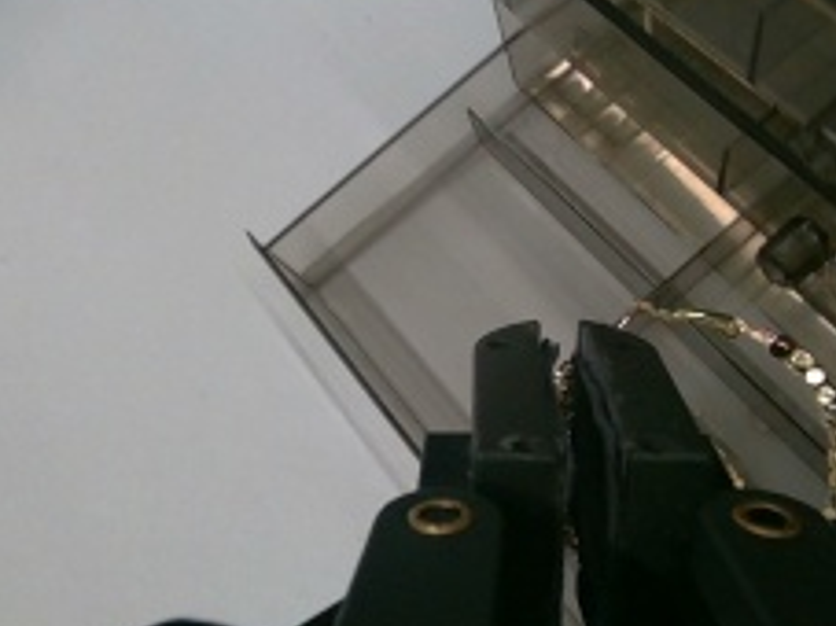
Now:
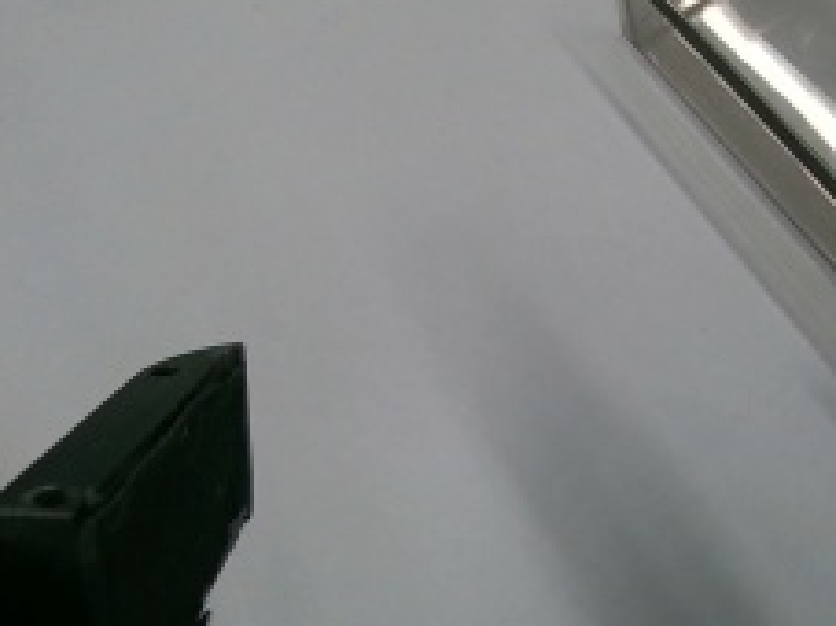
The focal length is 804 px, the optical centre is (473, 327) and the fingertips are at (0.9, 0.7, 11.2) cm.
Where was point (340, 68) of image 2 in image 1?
[70, 319]
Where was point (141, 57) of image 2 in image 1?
out of view
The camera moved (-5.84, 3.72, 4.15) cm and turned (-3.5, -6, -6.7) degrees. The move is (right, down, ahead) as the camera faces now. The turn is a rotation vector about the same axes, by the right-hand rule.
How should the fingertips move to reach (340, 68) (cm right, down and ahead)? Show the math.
Match in image 1: (70, 319)
Lens distortion: small
Without the rotation = (70, 319) rotated by (3.5, 6, 6.7) degrees = (175, 231)
Disparity in x = 175 - 340 = -165 px
Pixels from centre = 175 - 473 = -298 px
Depth = (focal length * move right - pixels from centre * move ahead) / disparity = (804 * (-5.84) - (-298) * 4.15) / (-165) = (-4695.36 - (-1236.7)) / (-165) = -3458.66 / (-165) = 21.0 cm
Right of the camera = (x - centre x) * depth / focal length = (340 - 473) * 21.0 / 804 = -3.5 cm
Down from the camera = (y - centre y) * depth / focal length = (68 - 327) * 21.0 / 804 = -6.8 cm
From the fingertips = (right, down, depth) - fingertips = (-3.5, -6.8, 21.0) - (0.9, 0.7, 11.2) = (-4.4, -7.5, 9.8) cm
Would closing now pinch that exact spot? no
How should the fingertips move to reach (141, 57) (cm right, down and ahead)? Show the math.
Match in image 1: out of view, so can't triangulate
Estimated depth ≈ 23.3 cm
Right of the camera = (x - centre x) * depth / focal length = (141 - 473) * 23.3 / 804 = -9.6 cm
Down from the camera = (y - centre y) * depth / focal length = (57 - 327) * 23.3 / 804 = -7.8 cm
From the fingertips = (right, down, depth) - fingertips = (-9.6, -7.8, 23.3) - (0.9, 0.7, 11.2) = (-10.5, -8.5, 12.1) cm
Would closing now pinch that exact spot? no
